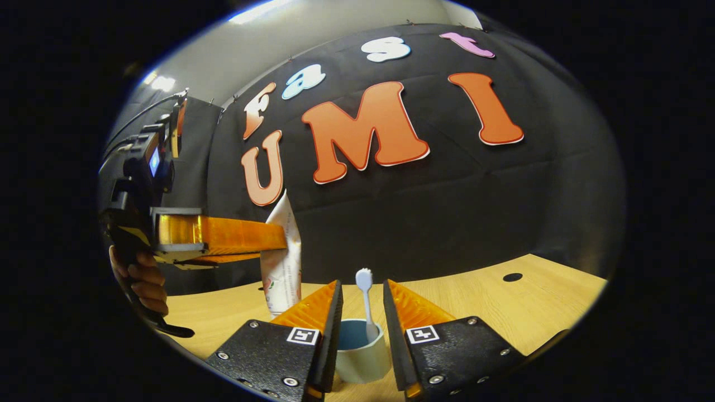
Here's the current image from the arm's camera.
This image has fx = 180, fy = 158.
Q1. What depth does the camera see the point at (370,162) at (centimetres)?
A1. Its depth is about 50.0 centimetres.

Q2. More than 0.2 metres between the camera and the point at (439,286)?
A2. Yes

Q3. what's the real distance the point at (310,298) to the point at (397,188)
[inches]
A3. approx 16.5 inches

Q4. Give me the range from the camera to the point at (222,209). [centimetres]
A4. I'd say 70.5 centimetres.

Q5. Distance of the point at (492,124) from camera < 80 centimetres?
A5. Yes

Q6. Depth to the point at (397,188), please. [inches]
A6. 19.0 inches or so.

